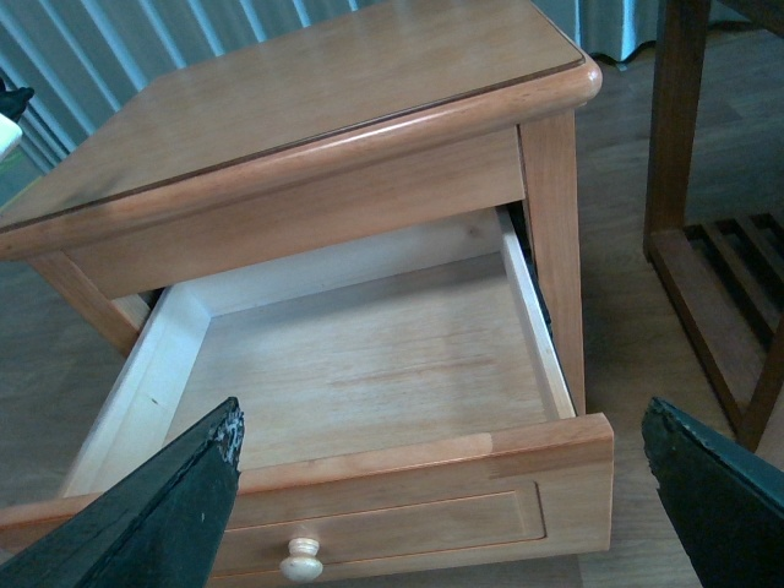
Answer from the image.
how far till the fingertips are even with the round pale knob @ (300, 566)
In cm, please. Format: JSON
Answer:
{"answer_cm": 9.3}
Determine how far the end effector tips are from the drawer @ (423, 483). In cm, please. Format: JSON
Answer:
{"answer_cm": 16.9}
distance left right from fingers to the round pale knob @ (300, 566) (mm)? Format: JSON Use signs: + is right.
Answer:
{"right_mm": -63}
